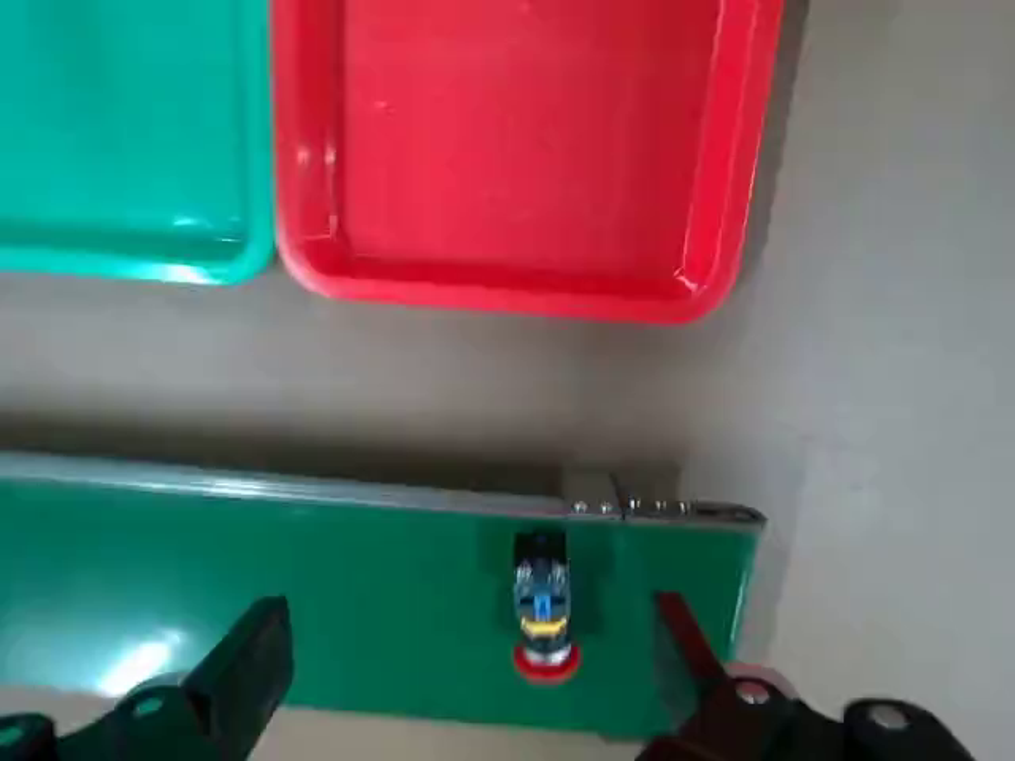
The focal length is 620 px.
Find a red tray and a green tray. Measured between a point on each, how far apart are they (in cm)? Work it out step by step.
Red tray: pixel (544, 157), depth: about 35.9 cm
Green tray: pixel (132, 563), depth: about 36.9 cm
Offset in the image plane: about 34.7 cm
Depth offset = 36.9 - 35.9 = 1.0 cm
Distance = sqrt(offset in the image plane^2 + depth offset^2) = sqrt(34.7^2 + 1.0^2) = 34.7 cm
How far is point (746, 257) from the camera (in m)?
0.372
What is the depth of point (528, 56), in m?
0.345
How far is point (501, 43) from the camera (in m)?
0.344
